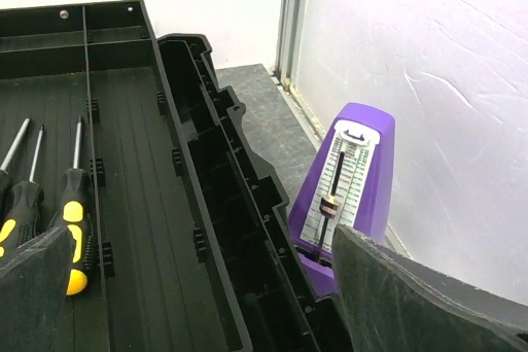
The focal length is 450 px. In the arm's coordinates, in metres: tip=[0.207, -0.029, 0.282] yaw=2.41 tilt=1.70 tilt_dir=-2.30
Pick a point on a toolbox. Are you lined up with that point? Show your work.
Toolbox: pixel (160, 348)
Spot straight below the gripper: (208, 351)
Offset right in the picture ≈ -0.023 m
Offset up in the picture ≈ 0.001 m
Picture right, in the arm's axes = (cos(yaw), sin(yaw)) = (cos(2.41), sin(2.41)) = (-0.744, 0.668)
Picture up, in the arm's axes = (-sin(yaw), cos(yaw)) = (-0.668, -0.744)
Move = offset right × picture right + offset up × picture up = -0.023 × (-0.744, 0.668) + 0.001 × (-0.668, -0.744) = (0.016, -0.016) m
Goal = tip + move = (0.207, -0.029) + (0.016, -0.016) = (0.223, -0.045) m
Distance to move = √(0.016² + (-0.016)²) = 0.023 m
Lined up (within 0.02 m)? 0.023 ≥ 0.02, so no
